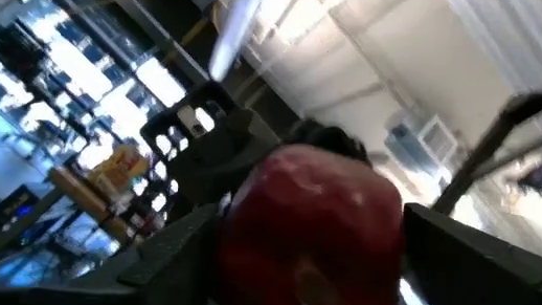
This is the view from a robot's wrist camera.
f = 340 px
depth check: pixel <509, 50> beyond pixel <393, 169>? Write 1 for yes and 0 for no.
0
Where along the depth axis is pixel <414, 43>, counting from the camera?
258 cm
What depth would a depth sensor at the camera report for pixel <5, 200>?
218 cm
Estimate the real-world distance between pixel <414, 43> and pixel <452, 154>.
108 cm
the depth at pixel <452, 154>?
298 cm
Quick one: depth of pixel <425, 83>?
280 cm
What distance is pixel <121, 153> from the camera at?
211 cm
